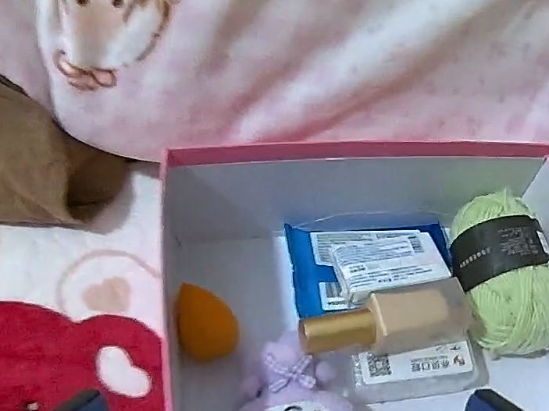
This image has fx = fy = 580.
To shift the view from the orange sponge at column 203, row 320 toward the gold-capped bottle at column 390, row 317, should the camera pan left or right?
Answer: right
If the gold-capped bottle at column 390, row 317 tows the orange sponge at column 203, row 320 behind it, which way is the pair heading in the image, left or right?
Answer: right
